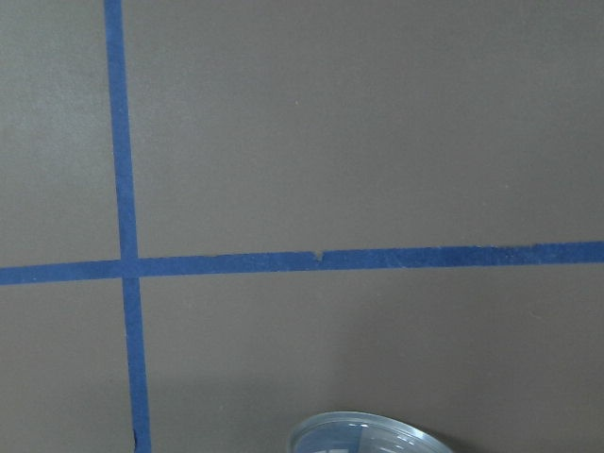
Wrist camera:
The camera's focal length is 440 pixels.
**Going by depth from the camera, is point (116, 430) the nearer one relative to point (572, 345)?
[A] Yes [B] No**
[B] No

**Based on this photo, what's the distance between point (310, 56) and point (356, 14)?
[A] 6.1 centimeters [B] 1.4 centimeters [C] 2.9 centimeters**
[C] 2.9 centimeters

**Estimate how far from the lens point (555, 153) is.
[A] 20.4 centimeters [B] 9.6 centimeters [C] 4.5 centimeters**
[A] 20.4 centimeters

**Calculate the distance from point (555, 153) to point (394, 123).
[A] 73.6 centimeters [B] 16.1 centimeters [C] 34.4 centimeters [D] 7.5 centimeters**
[D] 7.5 centimeters

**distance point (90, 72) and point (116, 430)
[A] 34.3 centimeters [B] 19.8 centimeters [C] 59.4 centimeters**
[B] 19.8 centimeters

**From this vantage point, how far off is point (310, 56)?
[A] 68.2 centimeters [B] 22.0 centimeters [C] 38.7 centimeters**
[B] 22.0 centimeters

